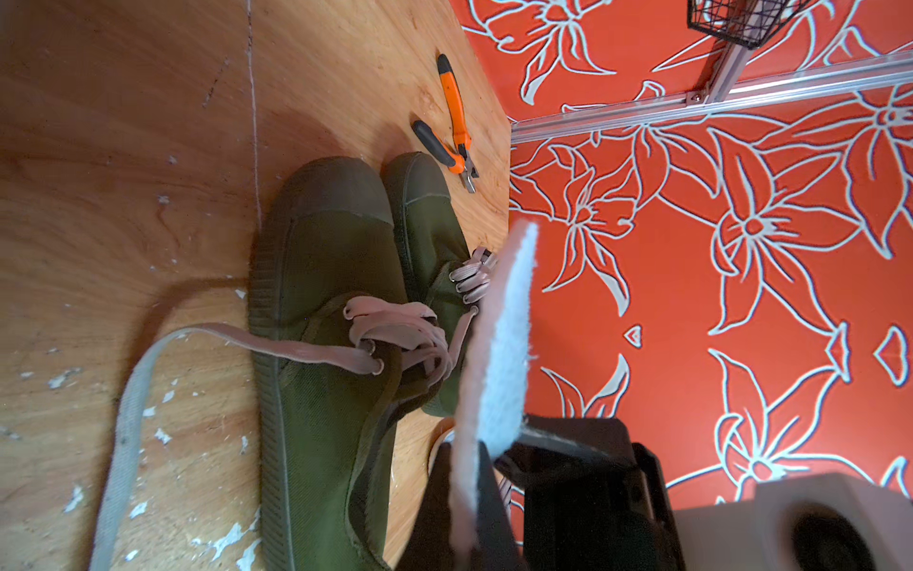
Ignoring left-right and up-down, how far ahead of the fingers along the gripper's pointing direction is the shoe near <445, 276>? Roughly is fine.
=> Roughly 20 cm.
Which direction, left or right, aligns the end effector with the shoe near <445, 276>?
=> Left.
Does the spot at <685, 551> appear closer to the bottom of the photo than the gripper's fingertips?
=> Yes.
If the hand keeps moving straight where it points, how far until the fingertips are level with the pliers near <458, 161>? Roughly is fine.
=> Roughly 37 cm.
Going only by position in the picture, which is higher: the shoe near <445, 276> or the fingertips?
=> The shoe near <445, 276>.
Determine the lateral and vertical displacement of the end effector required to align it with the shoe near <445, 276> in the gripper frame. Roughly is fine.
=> 1 cm left, 4 cm down.
